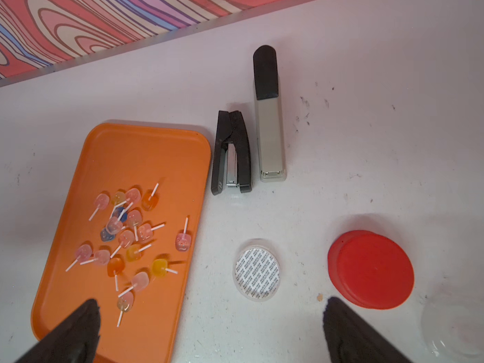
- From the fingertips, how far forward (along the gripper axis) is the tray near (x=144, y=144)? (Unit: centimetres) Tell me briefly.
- Something like 28.2 cm.
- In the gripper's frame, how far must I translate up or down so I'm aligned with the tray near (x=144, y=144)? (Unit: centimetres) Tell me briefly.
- The gripper should go 2.8 cm down.
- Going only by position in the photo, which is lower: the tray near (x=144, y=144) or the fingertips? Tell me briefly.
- In the photo, the fingertips appear lower than the tray near (x=144, y=144).
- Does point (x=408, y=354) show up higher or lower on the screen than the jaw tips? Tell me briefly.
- Point (x=408, y=354) is lower in the image.
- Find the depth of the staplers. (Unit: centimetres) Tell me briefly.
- Its depth is about 29.9 cm.
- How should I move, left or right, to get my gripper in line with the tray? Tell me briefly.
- My answer: left.
